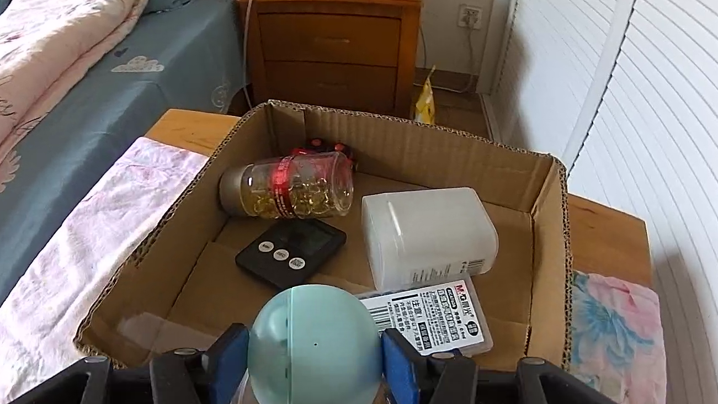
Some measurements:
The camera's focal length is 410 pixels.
If an object sitting exactly at the photo's centre swapped places with the cardboard box @ column 184, row 276, which way would the cardboard box @ column 184, row 276 move, left or right? right
Which image half, right or left, should the arm drop a lid in so it shares a side with the part of the cardboard box @ column 184, row 276? left
